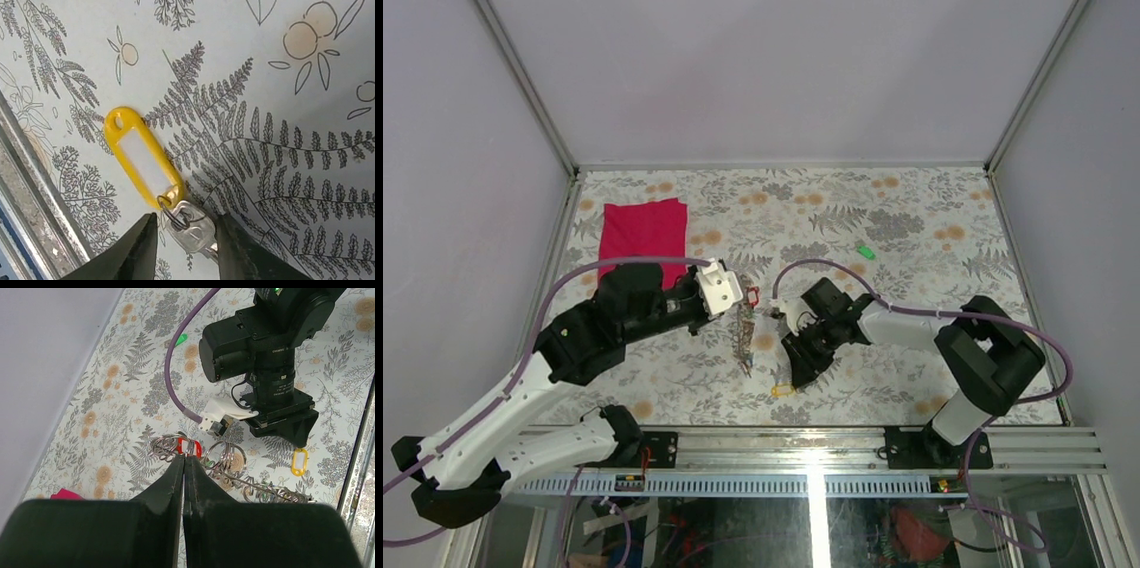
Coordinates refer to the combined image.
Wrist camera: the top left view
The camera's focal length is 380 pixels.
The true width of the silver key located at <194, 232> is 2.3 centimetres.
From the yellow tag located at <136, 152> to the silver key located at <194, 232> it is 4.2 centimetres.
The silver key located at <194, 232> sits 16.0 centimetres from the camera.
